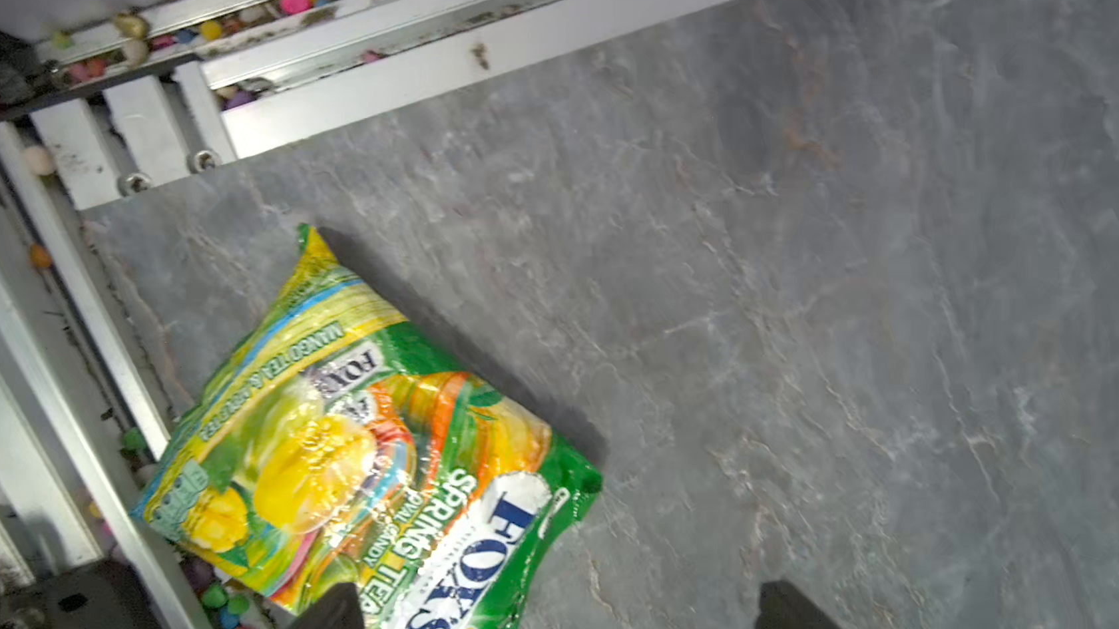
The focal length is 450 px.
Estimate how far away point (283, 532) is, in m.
0.175
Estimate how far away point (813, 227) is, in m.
0.204
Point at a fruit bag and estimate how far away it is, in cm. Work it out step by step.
Position in the image: (350, 464)
Edges: (218, 370), (535, 567)
Span in the image = sqrt((535 - 218)**2 + (567 - 370)**2) = 373 px
True span ~ 15.2 cm
Distance = focal length * true span / span in the image = 450 * 15.2 / 373 = 18.3 cm
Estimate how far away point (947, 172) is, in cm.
20.6
